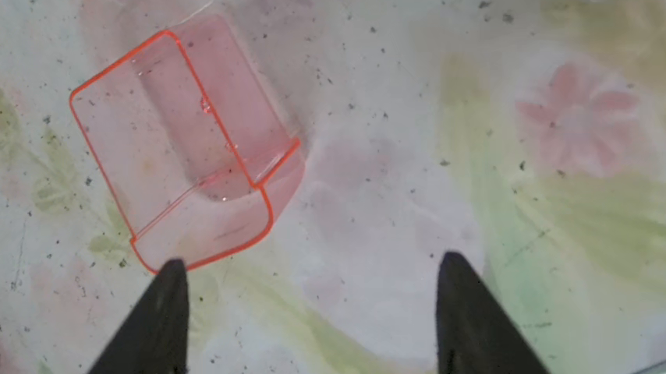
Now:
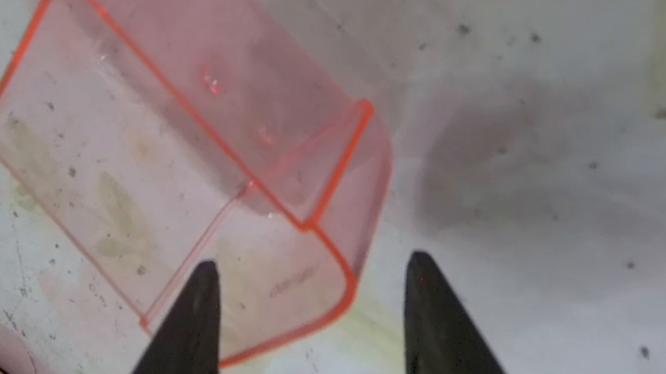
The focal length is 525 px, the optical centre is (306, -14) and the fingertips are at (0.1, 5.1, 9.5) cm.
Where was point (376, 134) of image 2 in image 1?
[297, 159]
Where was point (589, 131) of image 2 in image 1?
[411, 170]
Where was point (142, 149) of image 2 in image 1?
[147, 166]
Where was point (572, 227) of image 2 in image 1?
[402, 230]
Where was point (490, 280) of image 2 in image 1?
[360, 266]
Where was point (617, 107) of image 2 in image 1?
[423, 158]
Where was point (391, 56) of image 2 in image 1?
[313, 116]
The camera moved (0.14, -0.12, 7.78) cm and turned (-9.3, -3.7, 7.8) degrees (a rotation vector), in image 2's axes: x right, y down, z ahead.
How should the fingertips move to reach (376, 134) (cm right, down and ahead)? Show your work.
Same point in image 1: (297, 159)
Lens distortion: small, but non-square pixels can throw off triangulation
Depth ≈ 10.0 cm
Right of the camera ≈ 1.3 cm
Down from the camera ≈ 2.6 cm
From the fingertips = (right, down, depth) - fingertips = (1.3, 2.6, 10.0) - (0.1, 5.1, 9.5) = (1.2, -2.5, 0.5) cm
Between the fingers? no
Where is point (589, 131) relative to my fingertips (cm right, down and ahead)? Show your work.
Same point in image 1: (411, 170)
Lens distortion: small
With the camera's turn undone = (411, 170) rotated by (9.3, 3.7, -7.8) degrees = (460, 64)
Shift in x = 460 - 589 = -129 px
Pixels from centre = 460 - 306 = 154 px
Depth = (focal length × move right - pixels from centre × move ahead) / shift = (525 × 0.14 - 154 × 7.78) / (-129) = (73.5 - 1198.12) / (-129) = -1124.62 / (-129) = 8.7 cm
Right of the camera = (x - centre x) × depth / focal length = (589 - 306) × 8.7 / 525 = 4.7 cm
Down from the camera = (y - centre y) × depth / focal length = (131 - (-14)) × 8.7 / 525 = 2.4 cm
From the fingertips = (right, down, depth) - fingertips = (4.7, 2.4, 8.7) - (0.1, 5.1, 9.5) = (4.6, -2.7, -0.8) cm
Between the fingers? no
